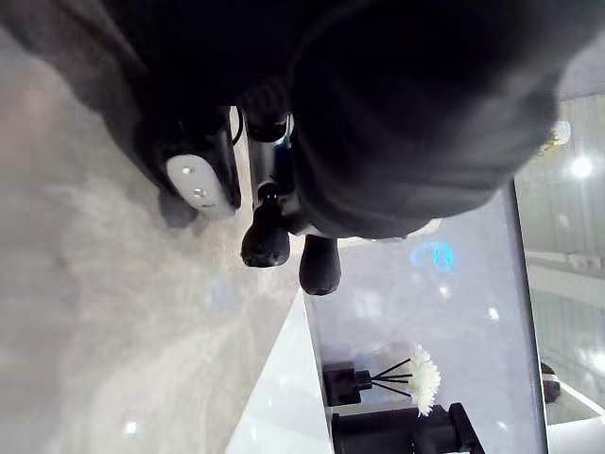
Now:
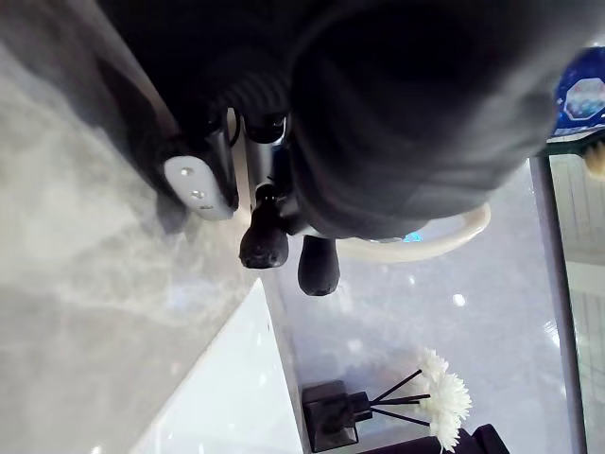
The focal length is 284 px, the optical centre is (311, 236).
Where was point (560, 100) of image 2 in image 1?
hidden
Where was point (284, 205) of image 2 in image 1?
on the gripper
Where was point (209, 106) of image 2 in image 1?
on the gripper
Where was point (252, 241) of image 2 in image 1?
on the gripper
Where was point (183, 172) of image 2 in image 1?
on the gripper
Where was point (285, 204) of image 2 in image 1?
on the gripper
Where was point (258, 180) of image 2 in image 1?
on the gripper
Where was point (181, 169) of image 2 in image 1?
on the gripper
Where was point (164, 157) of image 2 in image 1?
on the gripper
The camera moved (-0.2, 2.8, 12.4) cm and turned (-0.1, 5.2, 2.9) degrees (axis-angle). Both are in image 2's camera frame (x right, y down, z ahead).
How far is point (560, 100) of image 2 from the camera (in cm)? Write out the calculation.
Same point in image 1: hidden, so can't triangulate
Depth ≈ 27.5 cm
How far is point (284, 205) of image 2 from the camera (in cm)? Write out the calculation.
Same point in image 1: it moves with the camera, so can't triangulate
Depth ≈ 10.7 cm
